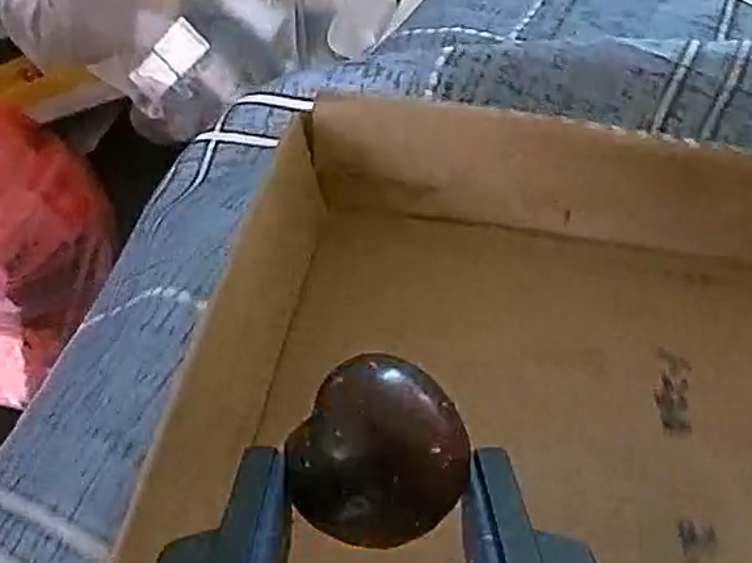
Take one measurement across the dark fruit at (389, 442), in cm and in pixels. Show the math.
Real size ≈ 2.7 cm
Endpoints: (333, 537), (430, 376)
Size in pixels = sqrt((430 - 333)^2 + (537 - 376)^2) = 188 px
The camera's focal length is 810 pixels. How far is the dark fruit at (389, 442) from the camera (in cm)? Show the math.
Depth = focal length * real size / size in pixels = 810 * 2.7 / 188 = 11.6 cm
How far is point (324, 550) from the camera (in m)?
0.169
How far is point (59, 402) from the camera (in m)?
0.205
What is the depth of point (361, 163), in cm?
21.2
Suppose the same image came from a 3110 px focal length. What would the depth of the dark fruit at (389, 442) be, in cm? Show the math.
Depth = focal length * real size / size in pixels = 3110 * 2.7 / 188 = 44.7 cm
